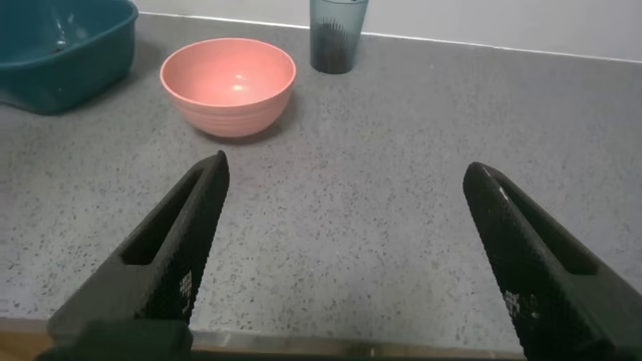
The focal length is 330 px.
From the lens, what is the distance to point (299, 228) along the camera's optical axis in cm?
31.2

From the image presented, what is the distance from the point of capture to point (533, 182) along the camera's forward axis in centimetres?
38.1

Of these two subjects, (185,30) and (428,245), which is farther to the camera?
(185,30)

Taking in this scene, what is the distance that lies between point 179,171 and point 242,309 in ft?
0.561

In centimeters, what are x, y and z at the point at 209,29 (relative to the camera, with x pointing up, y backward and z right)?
(28.1, -58.8, -19.9)

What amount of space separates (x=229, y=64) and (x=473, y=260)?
1.194 ft

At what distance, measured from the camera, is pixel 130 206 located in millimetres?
315

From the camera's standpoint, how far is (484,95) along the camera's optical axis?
0.505m

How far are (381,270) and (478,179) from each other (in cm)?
19.1

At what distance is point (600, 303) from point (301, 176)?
0.991 feet

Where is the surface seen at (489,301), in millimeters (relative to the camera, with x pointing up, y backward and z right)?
(-100, -276, 146)

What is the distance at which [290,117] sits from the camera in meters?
0.427

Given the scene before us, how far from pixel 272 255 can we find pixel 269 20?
1.626 feet

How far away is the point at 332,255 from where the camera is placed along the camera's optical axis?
0.295 metres

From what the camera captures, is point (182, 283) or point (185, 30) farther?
point (185, 30)

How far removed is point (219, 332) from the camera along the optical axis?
0.243 metres

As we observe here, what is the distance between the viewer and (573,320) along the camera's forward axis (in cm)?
6.9

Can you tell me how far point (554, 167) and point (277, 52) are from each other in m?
0.371

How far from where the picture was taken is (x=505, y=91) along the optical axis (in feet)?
1.699

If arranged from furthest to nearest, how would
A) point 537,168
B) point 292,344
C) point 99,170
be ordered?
point 537,168, point 99,170, point 292,344

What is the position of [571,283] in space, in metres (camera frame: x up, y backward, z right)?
(-0.023, -0.073, 0.057)

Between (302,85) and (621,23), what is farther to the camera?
(621,23)

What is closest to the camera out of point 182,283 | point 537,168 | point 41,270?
point 182,283
